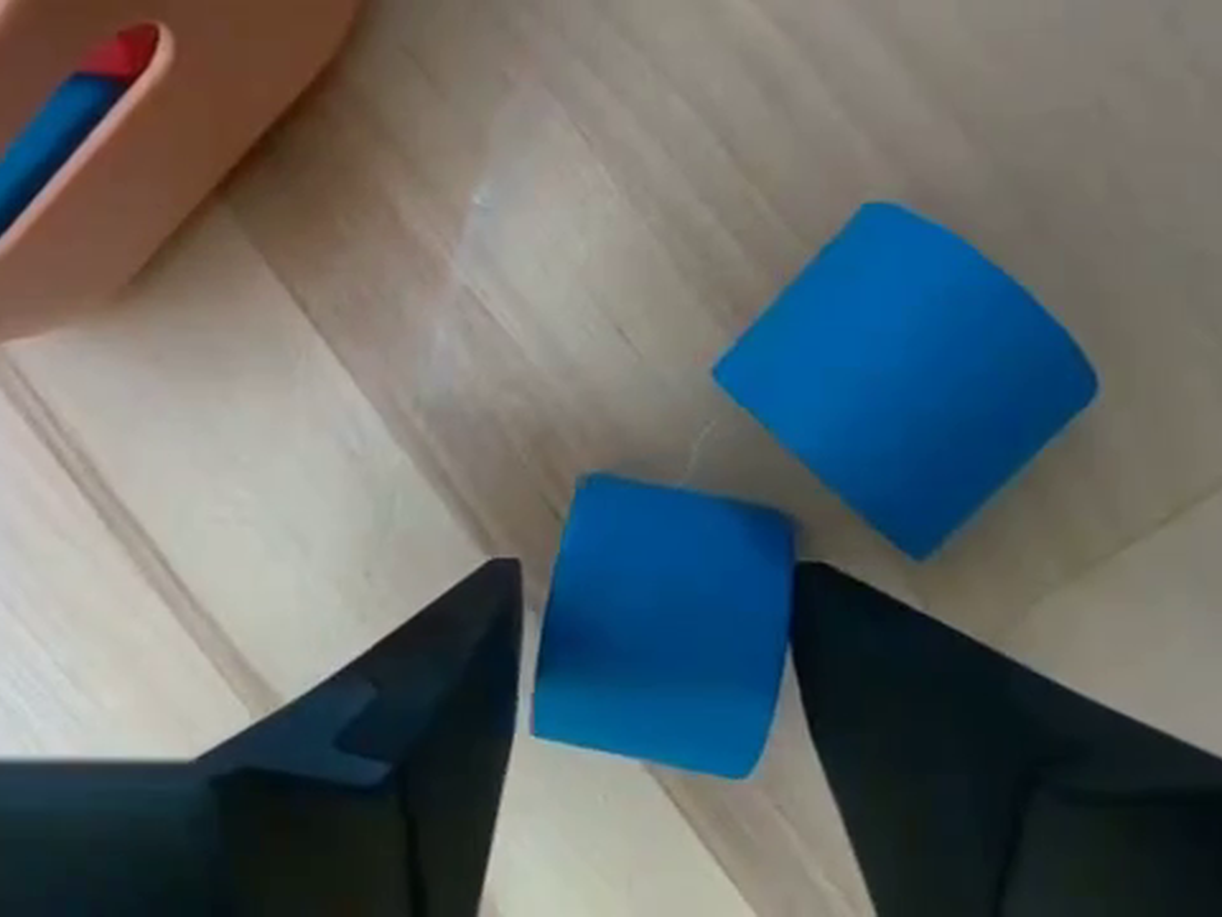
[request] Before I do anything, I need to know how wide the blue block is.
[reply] Width-wise, the blue block comes in at 2.9 centimeters.
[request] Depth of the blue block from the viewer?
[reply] The camera is separated from the blue block by 10.0 centimeters.
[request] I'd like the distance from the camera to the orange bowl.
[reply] In this image, the depth of the orange bowl is roughly 7.5 centimeters.
